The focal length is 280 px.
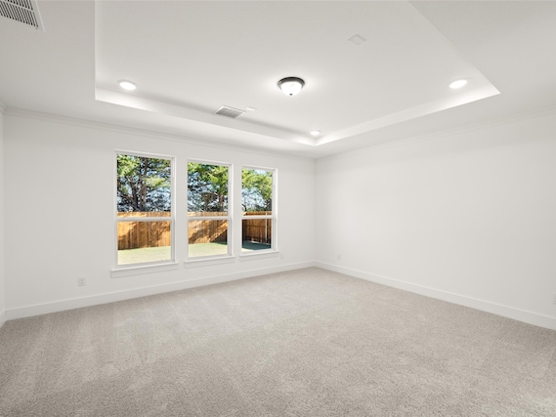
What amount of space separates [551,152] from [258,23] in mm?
3537

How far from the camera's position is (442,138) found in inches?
163

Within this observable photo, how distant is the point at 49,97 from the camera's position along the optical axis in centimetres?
287

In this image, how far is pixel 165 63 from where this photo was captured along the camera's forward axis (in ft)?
8.19

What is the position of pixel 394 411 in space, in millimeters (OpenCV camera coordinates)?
(758, 1327, 1829)

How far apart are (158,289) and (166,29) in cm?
352

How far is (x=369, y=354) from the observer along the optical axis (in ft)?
8.28

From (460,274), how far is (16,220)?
227 inches

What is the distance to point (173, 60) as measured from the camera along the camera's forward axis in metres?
2.43

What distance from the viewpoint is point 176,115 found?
350 cm

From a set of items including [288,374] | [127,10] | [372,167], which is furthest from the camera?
[372,167]

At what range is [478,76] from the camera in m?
2.74

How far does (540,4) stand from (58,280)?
16.8ft

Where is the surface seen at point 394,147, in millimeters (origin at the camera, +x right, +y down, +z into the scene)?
(1970, -1030, 4755)

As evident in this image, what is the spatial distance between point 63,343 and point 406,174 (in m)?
4.99

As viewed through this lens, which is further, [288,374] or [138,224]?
[138,224]

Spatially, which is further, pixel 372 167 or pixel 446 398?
pixel 372 167

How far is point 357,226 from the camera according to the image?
538 cm

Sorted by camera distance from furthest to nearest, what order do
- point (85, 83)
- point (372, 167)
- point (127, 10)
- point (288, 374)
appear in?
point (372, 167), point (85, 83), point (288, 374), point (127, 10)

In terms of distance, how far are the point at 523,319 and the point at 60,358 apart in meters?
4.92

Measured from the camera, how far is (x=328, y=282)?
16.1ft

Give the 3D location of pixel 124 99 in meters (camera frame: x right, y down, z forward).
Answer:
(-1.76, -1.26, 3.14)

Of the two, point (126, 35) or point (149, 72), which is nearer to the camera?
point (126, 35)
